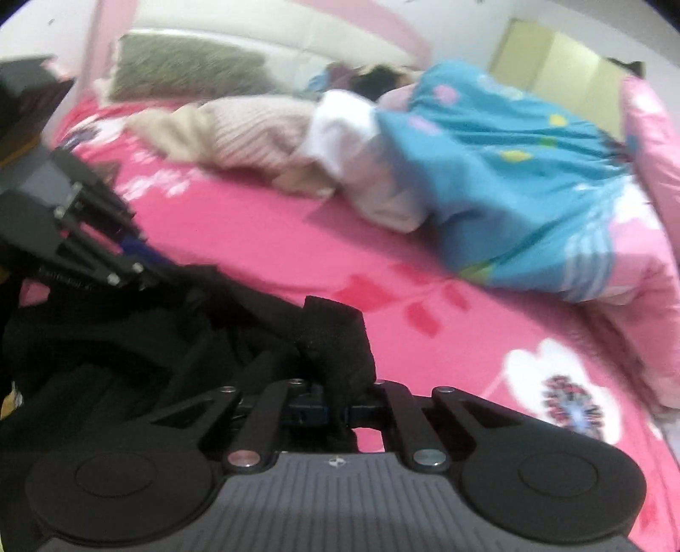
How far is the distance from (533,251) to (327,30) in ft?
3.612

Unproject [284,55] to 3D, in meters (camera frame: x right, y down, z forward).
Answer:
(-0.196, -0.836, 0.878)

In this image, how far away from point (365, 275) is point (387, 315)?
0.199 ft

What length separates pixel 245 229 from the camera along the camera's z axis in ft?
1.078

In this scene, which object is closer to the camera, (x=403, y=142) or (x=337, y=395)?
(x=337, y=395)

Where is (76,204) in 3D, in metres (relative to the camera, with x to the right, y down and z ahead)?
(-0.160, -0.053, 0.137)

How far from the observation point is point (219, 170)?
41.6 centimetres

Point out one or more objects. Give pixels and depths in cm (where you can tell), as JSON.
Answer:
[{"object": "black garment", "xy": [336, 340]}, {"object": "pink sheet", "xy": [297, 254], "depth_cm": 32.8}, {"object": "grey-green pillow", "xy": [183, 68], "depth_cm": 55.5}]

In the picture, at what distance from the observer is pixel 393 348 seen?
277 mm

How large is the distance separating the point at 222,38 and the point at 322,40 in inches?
15.40

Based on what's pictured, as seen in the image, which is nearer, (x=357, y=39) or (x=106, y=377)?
(x=106, y=377)

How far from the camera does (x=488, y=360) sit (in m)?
0.313

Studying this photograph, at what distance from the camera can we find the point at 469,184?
32.9 centimetres

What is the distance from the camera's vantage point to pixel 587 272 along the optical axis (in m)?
0.323

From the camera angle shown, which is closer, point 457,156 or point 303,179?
point 457,156

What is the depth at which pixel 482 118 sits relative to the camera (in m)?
0.575

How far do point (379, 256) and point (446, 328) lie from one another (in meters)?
0.124

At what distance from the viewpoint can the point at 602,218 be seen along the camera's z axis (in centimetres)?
38.5
